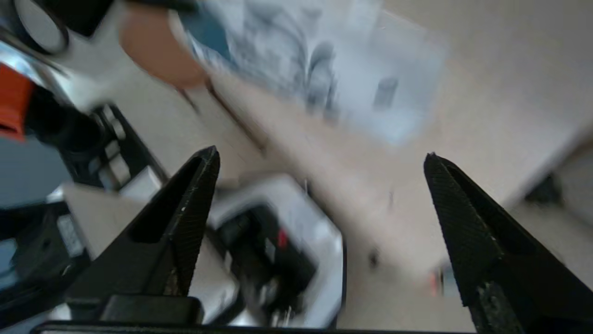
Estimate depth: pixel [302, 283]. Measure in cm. 82.5 centimeters
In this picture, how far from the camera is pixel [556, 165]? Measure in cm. 25.6 centimeters
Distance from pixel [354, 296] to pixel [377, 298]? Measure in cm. 7.3 centimeters
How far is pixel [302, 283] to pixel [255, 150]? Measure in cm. 63.0 centimeters
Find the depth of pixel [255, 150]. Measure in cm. 127.8 centimeters
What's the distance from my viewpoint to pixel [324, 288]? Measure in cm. 75.9 centimeters
